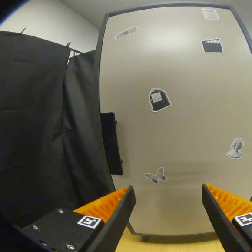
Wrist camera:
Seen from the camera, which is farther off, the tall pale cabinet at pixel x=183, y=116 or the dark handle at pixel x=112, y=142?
The dark handle.
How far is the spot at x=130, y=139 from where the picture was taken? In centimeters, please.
30.2 centimeters.
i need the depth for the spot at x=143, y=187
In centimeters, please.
30.7 centimeters.
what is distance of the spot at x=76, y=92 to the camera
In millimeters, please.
1257 millimeters.
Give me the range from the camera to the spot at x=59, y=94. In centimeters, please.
120.4 centimeters.
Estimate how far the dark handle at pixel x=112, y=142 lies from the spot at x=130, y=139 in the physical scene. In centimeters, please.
4.2 centimeters.
